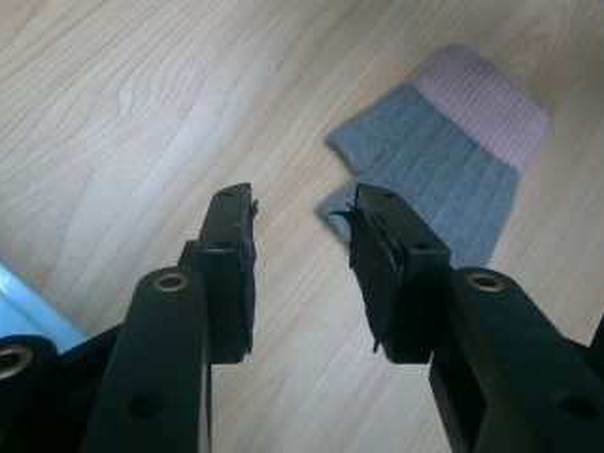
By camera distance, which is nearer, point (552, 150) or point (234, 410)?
point (234, 410)

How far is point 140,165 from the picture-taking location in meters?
0.203

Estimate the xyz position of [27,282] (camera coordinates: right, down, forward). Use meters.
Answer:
(-0.122, 0.025, 0.173)

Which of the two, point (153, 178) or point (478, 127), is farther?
point (478, 127)

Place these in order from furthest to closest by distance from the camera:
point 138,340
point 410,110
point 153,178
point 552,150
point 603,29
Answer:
point 603,29, point 552,150, point 410,110, point 153,178, point 138,340

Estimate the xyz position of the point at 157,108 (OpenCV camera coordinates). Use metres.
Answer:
(-0.078, -0.063, 0.215)

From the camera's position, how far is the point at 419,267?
81mm

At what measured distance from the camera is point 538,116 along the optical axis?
255 mm

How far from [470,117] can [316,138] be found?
0.300 feet

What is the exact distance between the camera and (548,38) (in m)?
0.304

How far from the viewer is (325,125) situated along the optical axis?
0.236m

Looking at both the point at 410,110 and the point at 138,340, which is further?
the point at 410,110

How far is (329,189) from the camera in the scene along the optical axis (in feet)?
0.735

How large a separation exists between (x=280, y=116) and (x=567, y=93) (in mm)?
204

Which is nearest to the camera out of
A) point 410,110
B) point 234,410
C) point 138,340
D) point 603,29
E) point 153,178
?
point 138,340

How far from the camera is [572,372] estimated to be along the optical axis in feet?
0.190

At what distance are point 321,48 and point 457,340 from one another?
223mm

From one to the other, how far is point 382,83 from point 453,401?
21.9cm

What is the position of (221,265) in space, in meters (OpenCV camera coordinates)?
(-0.016, 0.008, 0.081)

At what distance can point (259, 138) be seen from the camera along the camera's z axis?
8.80 inches

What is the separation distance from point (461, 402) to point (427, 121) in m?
0.194

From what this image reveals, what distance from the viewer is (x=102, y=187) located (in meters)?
0.195

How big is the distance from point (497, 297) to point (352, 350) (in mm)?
135
